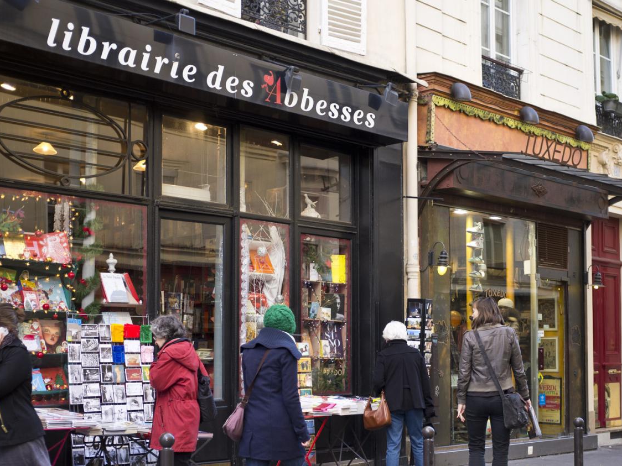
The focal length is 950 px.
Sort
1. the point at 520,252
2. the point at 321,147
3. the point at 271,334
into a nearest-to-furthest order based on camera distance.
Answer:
the point at 271,334 → the point at 321,147 → the point at 520,252

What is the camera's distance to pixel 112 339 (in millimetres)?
8265

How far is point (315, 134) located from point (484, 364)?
3542mm

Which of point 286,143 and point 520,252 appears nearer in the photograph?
point 286,143

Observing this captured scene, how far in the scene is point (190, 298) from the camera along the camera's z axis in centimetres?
913

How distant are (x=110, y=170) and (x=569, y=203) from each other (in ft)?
23.3

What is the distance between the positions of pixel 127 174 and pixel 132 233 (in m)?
0.54

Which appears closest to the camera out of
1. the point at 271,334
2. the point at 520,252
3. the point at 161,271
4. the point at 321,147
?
the point at 271,334

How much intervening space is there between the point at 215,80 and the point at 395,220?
309 cm

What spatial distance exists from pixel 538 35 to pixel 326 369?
19.8 ft

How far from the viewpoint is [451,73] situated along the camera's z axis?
1175 cm

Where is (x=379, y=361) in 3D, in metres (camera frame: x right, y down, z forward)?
(0.69, 1.30, 9.53)

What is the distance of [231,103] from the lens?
9.16 meters

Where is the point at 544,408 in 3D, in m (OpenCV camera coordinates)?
(3.36, 2.53, 13.47)

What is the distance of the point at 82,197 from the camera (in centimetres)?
832

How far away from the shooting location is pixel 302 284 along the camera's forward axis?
1022cm

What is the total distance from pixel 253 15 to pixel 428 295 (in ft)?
12.9

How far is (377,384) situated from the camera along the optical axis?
943 centimetres

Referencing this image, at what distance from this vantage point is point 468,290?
12099mm

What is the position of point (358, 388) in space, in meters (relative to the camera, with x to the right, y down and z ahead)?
(0.53, 1.73, 10.48)

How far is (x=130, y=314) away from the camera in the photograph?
8543mm

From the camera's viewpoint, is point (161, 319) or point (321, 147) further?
point (321, 147)

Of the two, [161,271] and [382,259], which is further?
[382,259]
